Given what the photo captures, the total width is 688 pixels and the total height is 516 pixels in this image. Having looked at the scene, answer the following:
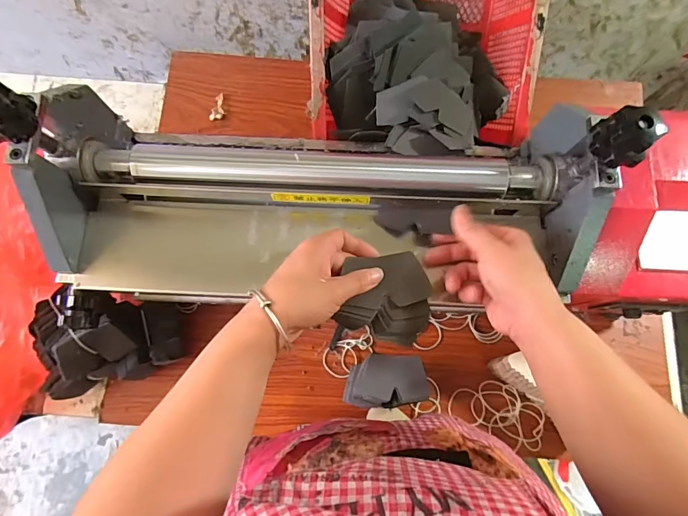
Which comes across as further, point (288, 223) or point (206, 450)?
point (288, 223)

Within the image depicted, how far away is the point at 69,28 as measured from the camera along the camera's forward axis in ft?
2.499

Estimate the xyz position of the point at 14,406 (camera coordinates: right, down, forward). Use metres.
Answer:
(-0.452, 0.204, 0.552)

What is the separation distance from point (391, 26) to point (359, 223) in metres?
0.268

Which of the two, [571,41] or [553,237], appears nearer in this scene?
[553,237]

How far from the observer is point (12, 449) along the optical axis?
1.156 m

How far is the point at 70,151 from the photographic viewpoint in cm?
39.7

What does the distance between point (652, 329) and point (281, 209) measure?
0.569 meters

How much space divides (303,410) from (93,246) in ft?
1.108

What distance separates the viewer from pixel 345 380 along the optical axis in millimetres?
578

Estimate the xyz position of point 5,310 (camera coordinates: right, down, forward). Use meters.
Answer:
(-0.414, 0.064, 0.493)

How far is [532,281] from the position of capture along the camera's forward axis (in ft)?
1.081

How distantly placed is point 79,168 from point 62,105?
0.058 m

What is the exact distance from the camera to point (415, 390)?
50.8 centimetres

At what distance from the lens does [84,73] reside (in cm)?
87.2

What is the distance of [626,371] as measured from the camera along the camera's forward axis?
0.292 meters

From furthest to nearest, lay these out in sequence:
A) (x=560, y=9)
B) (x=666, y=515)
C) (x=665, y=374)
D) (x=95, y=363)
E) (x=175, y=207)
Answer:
(x=560, y=9), (x=665, y=374), (x=95, y=363), (x=175, y=207), (x=666, y=515)

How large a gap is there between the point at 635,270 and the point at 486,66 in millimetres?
329

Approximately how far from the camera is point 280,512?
0.656 feet

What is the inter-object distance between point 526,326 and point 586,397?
0.064 m

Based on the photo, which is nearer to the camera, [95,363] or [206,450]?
[206,450]

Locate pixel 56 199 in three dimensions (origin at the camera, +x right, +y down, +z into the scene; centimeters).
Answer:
(-27.4, -5.6, 38.4)

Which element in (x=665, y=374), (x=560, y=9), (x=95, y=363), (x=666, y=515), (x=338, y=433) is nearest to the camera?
(x=666, y=515)
